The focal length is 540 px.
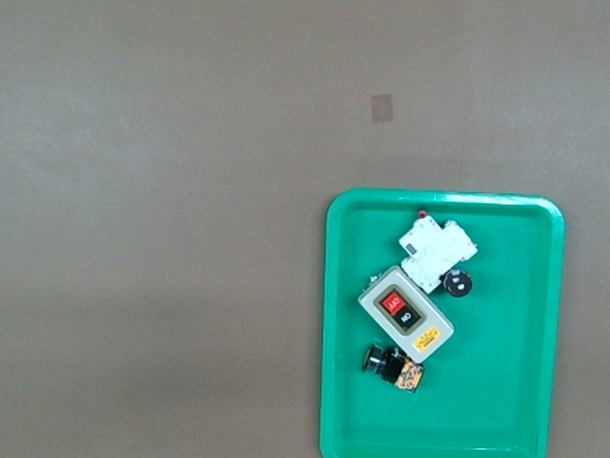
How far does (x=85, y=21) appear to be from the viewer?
2.117ft

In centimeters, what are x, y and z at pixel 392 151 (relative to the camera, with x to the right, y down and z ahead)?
(9.9, -8.8, 61.3)

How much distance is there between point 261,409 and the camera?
0.644 m

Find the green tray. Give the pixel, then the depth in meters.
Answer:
(510,351), 0.604 meters

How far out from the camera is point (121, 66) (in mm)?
643

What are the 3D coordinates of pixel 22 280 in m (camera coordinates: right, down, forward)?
(-0.332, 0.063, 0.669)

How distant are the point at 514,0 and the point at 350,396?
1.593ft

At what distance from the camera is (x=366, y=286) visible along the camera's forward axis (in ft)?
2.028

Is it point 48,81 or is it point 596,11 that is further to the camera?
point 48,81

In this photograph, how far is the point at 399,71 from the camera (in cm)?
60.8

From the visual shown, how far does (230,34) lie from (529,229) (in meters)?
0.401

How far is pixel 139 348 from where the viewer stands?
25.85 inches

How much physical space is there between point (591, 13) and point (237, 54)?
39.4 cm

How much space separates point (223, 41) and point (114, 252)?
272 mm

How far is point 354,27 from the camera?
61.2 cm

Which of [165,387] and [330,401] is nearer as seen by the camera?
[330,401]

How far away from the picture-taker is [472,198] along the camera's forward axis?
0.585 meters

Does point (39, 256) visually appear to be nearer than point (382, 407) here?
No
